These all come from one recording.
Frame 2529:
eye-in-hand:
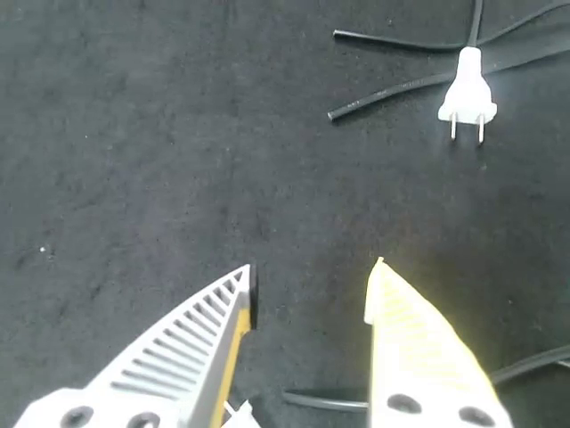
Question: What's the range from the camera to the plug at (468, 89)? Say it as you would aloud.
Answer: eight inches

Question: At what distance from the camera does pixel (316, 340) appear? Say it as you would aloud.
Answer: seven inches

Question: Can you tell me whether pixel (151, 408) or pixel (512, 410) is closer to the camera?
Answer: pixel (151, 408)

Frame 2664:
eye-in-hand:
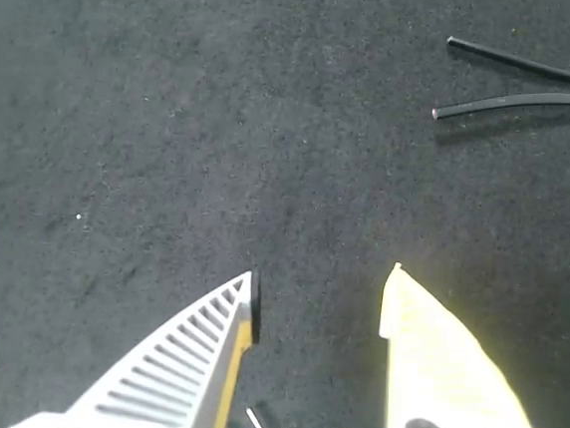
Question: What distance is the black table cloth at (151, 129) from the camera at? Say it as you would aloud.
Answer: eight inches

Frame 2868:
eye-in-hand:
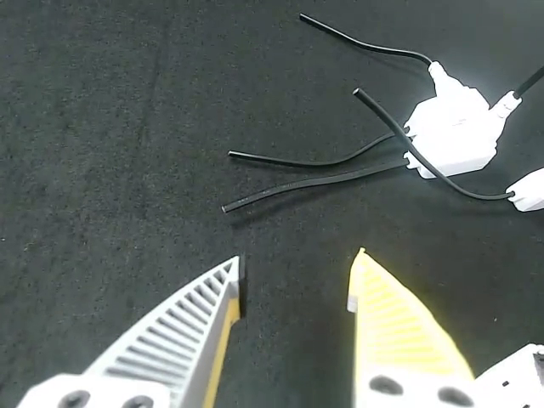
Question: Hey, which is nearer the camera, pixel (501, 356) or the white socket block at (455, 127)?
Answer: pixel (501, 356)

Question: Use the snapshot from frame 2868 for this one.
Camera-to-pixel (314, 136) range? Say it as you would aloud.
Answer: eleven inches

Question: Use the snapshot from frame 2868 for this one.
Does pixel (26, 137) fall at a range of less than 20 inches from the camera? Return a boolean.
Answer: true

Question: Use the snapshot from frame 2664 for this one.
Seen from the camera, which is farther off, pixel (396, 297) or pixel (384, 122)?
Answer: pixel (384, 122)

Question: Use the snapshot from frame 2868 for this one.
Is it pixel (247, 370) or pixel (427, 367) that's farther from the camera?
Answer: pixel (247, 370)

